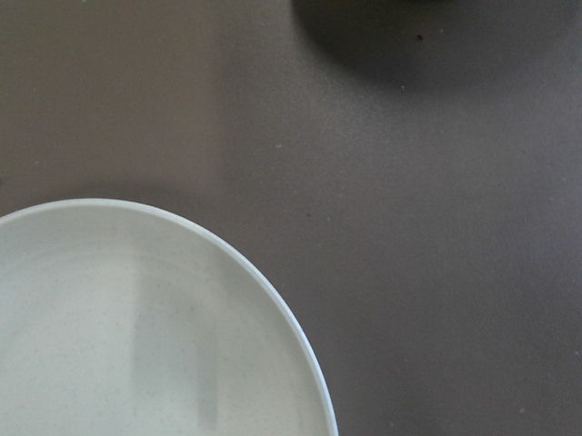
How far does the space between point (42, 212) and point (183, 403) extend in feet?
0.321

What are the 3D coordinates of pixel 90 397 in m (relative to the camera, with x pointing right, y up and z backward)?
(-0.086, -0.077, -0.178)

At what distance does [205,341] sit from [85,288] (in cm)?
5.9

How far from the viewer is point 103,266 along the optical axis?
0.607 ft

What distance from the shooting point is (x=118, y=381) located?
0.584ft

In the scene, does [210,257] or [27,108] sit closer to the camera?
[210,257]

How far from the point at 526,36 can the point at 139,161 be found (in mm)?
185

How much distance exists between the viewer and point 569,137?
178mm

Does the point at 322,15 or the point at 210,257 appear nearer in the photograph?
the point at 210,257

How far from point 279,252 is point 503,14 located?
0.485 ft

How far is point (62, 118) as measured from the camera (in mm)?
207

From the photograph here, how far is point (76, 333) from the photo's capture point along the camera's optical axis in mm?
183

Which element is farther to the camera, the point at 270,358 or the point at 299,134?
the point at 299,134

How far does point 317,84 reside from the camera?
195 millimetres

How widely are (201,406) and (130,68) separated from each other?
161 mm

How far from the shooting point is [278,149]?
19.2 cm

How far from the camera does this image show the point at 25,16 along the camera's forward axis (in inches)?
8.66

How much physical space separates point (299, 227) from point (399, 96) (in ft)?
0.244

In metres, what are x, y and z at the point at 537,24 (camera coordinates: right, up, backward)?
(0.110, 0.086, -0.188)

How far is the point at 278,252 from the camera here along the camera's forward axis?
0.184 m

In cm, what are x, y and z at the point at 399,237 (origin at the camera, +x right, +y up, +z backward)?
(4.6, -0.9, -17.9)
